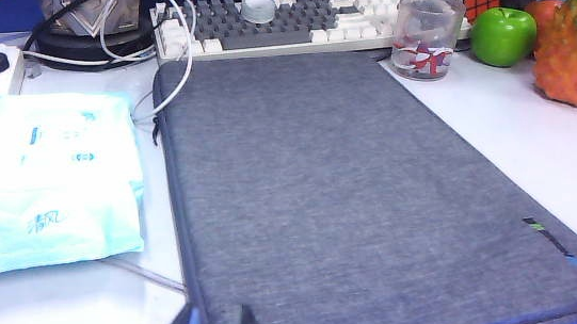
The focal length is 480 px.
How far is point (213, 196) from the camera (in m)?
0.368
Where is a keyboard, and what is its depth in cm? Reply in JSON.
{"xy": [353, 19], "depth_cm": 67.7}
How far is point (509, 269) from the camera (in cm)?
31.1
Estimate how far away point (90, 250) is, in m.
0.312
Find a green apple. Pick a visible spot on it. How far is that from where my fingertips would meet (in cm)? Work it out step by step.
Where the fingertips would meet: pixel (216, 311), depth: about 9.5 cm
Green apple: pixel (505, 31), depth: about 63.6 cm
Forward = object depth - fingertip depth = 63.6 - 9.5 = 54.1 cm
Right of the fingertips: about 32.4 cm
Down from the fingertips: about -15.1 cm
Straight-line distance = sqrt(forward^2 + right^2 + down^2) = sqrt(54.1^2 + 32.4^2 + (-15.1)^2) = 64.8 cm
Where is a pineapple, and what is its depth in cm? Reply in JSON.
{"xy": [566, 47], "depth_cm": 55.1}
